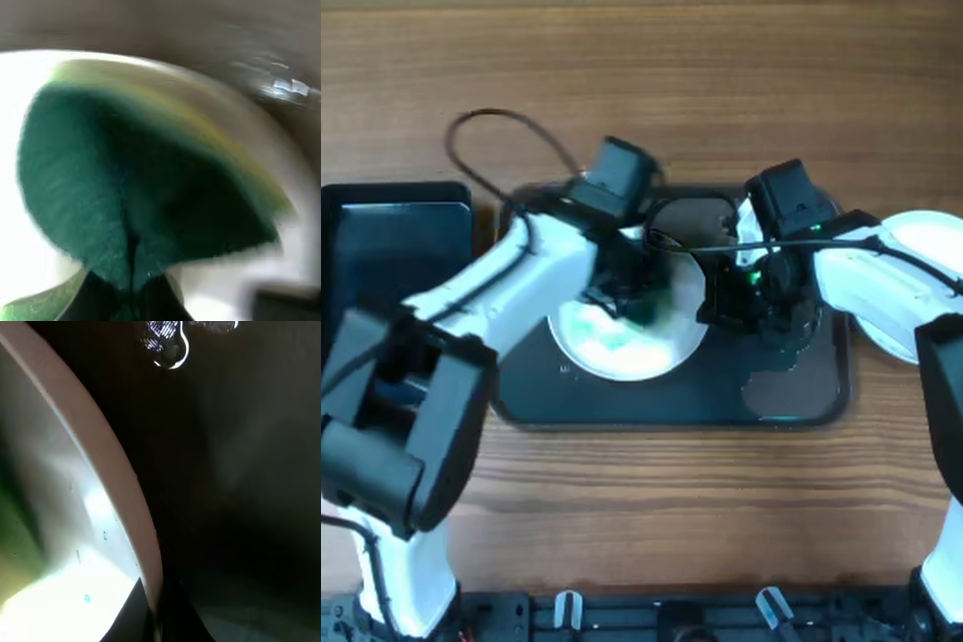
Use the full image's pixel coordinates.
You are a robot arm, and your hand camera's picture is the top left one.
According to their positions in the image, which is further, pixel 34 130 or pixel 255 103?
pixel 255 103

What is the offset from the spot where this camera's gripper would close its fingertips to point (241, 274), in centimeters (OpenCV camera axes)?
(5.1, 2.2, 5.4)

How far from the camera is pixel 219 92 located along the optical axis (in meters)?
0.114

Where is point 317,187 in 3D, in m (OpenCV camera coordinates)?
(0.077, 0.013, 0.152)

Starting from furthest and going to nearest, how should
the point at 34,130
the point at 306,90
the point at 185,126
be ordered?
the point at 306,90 → the point at 185,126 → the point at 34,130

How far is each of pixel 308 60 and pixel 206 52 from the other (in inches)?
2.00

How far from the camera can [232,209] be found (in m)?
0.126

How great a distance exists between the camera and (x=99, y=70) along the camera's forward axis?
9.2 centimetres

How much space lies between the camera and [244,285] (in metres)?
0.148

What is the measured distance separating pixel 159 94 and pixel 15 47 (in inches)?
1.93

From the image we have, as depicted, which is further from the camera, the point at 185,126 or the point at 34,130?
the point at 185,126

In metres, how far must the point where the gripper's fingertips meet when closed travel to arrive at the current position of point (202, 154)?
0.051

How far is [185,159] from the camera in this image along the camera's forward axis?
0.373ft

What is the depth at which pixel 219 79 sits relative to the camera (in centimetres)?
11.2

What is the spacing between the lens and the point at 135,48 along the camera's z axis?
0.095 m

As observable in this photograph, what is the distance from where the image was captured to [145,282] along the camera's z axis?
7.0 centimetres

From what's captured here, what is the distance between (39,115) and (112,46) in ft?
0.106

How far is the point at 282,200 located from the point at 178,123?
0.071 meters

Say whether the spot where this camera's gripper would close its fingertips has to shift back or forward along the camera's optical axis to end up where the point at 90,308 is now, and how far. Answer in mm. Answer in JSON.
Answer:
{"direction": "back", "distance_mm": 36}

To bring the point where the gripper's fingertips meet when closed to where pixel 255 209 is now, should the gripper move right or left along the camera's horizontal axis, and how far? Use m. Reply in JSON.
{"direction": "right", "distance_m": 0.053}

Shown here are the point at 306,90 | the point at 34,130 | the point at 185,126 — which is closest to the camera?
the point at 34,130

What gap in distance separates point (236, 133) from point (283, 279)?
90mm

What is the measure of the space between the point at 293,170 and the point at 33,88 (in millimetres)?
119

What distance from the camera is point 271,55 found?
0.121m

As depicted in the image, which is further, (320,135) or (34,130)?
(320,135)

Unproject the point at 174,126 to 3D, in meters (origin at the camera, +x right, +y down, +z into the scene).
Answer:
(0.005, -0.013, 0.110)

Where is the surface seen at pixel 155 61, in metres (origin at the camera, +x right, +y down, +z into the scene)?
(-0.002, -0.034, 0.099)
